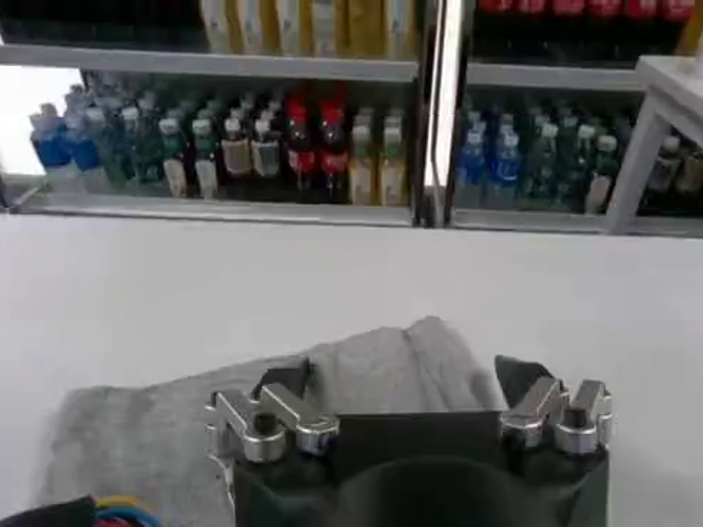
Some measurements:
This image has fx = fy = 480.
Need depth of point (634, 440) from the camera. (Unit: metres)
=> 0.191 metres
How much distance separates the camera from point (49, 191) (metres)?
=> 1.211 metres
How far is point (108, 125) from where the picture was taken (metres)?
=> 1.102 metres
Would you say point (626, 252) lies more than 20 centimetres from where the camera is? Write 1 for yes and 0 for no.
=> 1
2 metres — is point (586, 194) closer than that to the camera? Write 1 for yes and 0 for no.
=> 1
